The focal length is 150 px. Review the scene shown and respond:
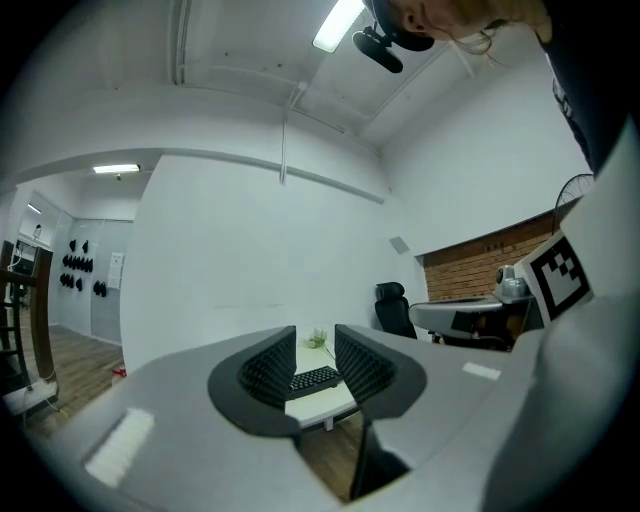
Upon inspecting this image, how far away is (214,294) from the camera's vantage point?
764mm

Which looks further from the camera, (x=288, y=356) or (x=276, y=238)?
(x=276, y=238)

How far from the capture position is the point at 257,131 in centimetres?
113.8

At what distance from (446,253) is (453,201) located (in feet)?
1.80

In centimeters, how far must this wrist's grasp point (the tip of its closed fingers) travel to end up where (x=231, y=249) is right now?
93.8

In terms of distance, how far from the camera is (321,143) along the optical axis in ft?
4.84

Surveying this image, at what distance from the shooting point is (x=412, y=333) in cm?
114.9

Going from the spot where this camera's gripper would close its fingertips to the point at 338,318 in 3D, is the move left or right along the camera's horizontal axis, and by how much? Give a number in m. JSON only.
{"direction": "right", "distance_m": 0.156}

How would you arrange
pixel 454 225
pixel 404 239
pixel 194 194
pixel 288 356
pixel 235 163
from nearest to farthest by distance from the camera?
1. pixel 288 356
2. pixel 194 194
3. pixel 235 163
4. pixel 454 225
5. pixel 404 239

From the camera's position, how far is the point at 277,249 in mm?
1013

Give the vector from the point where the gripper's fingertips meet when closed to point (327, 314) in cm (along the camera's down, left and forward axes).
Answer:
(39.5, -7.0, 94.3)

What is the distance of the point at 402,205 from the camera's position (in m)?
1.70

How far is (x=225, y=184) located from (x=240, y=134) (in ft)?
1.83

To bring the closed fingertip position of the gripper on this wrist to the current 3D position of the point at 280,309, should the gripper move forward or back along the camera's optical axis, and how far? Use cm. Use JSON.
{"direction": "forward", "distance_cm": 80.7}

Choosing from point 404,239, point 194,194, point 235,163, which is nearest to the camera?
point 194,194

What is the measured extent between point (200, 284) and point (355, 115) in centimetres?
262.2

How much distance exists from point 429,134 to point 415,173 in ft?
1.93

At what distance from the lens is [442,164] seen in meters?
1.25

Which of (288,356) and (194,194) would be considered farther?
(194,194)

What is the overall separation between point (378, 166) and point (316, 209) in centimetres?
143.9

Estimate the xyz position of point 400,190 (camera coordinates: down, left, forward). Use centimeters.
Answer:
(-81.3, -108.5, 173.2)

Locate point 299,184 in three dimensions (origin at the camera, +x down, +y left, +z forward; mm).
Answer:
(-600, 150, 1248)

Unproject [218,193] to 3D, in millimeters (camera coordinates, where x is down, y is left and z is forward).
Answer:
(-418, 686, 909)

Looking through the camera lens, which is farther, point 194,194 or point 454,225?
point 454,225

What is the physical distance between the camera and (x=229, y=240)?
88.0 centimetres

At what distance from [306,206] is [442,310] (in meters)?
1.21

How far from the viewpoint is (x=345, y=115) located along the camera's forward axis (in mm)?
1691
